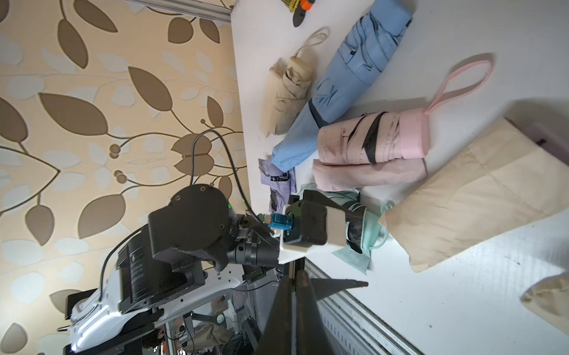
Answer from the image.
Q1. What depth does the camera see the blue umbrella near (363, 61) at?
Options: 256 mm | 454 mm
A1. 256 mm

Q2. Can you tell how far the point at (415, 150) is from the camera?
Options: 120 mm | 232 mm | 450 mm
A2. 232 mm

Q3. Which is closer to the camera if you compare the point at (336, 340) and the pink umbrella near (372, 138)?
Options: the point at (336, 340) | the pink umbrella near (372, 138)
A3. the pink umbrella near (372, 138)

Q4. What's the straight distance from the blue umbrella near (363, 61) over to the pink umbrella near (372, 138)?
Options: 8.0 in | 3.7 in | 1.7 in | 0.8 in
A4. 3.7 in

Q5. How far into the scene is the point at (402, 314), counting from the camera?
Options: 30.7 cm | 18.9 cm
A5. 30.7 cm

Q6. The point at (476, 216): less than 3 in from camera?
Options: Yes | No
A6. No

